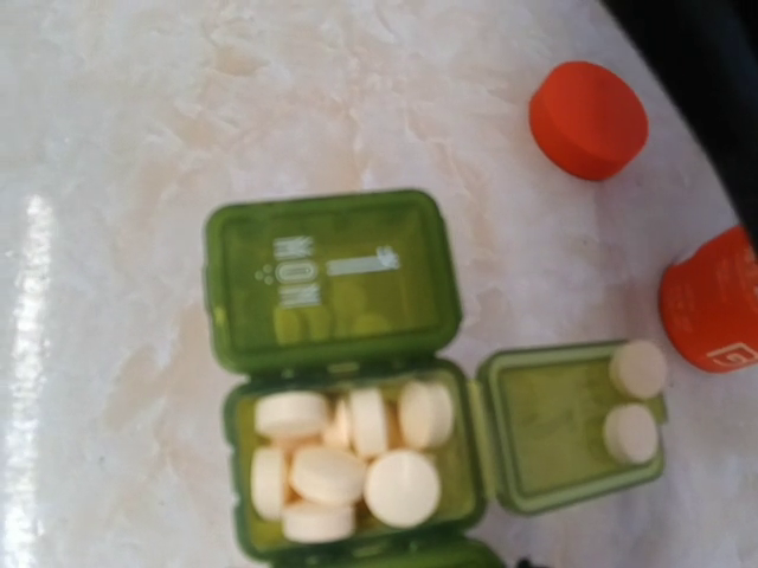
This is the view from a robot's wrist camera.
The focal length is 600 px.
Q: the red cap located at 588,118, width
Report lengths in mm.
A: 48
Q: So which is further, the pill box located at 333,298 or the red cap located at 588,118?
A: red cap
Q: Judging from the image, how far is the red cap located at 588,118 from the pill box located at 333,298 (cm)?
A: 18.7
